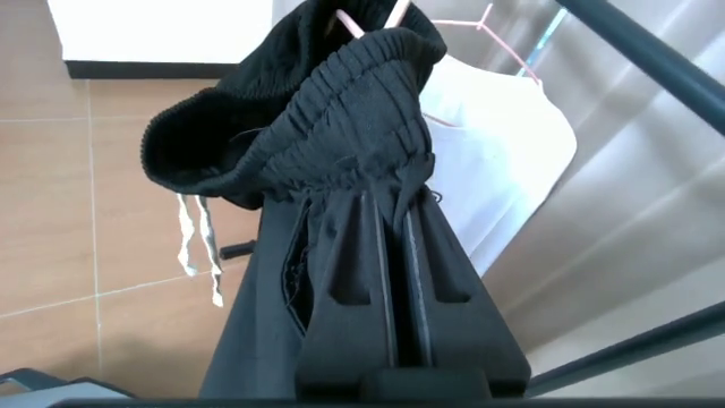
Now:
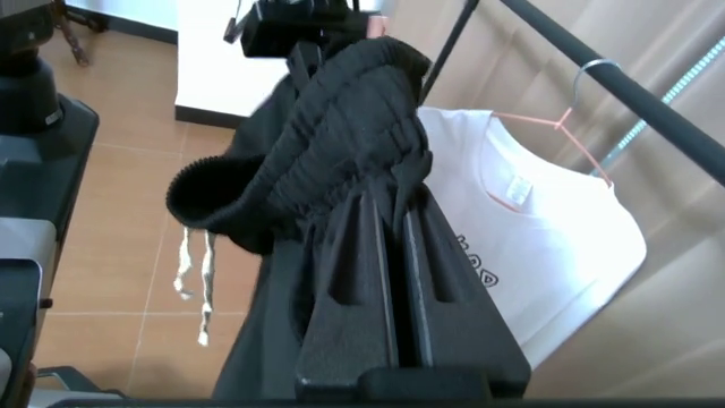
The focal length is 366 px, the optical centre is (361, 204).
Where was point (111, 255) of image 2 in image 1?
[39, 245]
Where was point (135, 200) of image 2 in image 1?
[48, 179]
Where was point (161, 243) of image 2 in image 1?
[94, 220]
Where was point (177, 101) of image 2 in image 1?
[64, 56]
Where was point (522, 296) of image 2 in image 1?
[467, 205]
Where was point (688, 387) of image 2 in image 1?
[615, 260]
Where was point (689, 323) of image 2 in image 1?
[615, 204]
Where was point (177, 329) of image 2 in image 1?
[136, 303]
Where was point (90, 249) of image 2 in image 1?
[11, 244]
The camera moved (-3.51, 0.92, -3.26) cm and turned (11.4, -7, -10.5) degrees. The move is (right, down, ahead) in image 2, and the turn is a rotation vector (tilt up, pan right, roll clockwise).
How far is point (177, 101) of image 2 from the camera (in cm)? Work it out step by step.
Match in image 1: (64, 56)
Lens distortion: small
Corrected for the turn = (64, 56) rotated by (-11.4, 7, 10.5) degrees = (168, 103)
Parallax in x = 168 - 177 = -9 px, too small to triangulate
Estimated depth: about 190.8 cm
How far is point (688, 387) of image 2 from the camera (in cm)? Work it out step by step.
Match in image 1: (615, 260)
Lens distortion: small
Corrected for the turn = (615, 260) rotated by (-11.4, 7, 10.5) degrees = (685, 407)
Parallax in y = 407 - 387 = 20 px
Pixels from centre = 407 - 204 = 203 px
Depth = (focal length * move down - pixels from centre * move ahead) / parallax = (366 * 0.92 - 203 * (-3.26)) / 20 = (336.72 - (-661.78)) / 20 = 998.5 / 20 = 49.9 cm
